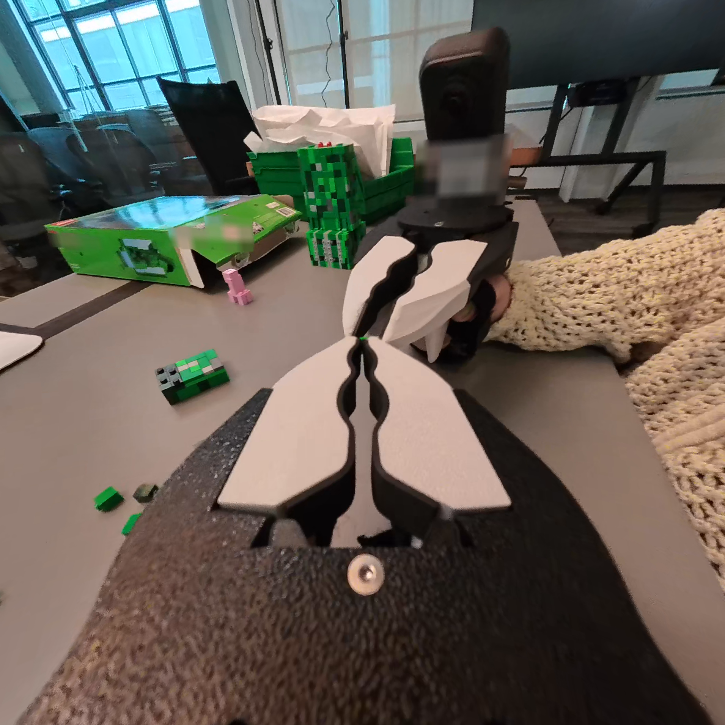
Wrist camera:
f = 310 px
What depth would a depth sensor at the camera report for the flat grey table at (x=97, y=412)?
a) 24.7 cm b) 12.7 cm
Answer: a
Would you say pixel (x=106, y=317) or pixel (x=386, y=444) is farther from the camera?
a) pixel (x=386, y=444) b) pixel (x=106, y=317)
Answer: b
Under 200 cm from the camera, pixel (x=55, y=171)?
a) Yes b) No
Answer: b
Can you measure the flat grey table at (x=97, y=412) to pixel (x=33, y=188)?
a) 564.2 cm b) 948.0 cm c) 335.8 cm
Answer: c
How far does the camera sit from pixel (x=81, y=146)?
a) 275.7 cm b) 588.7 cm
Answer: a
